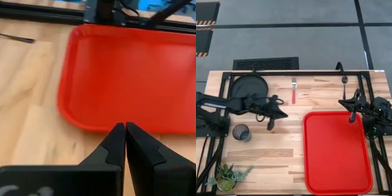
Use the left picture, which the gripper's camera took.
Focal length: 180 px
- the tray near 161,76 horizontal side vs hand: Right
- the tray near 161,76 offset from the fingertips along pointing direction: 0.304 meters
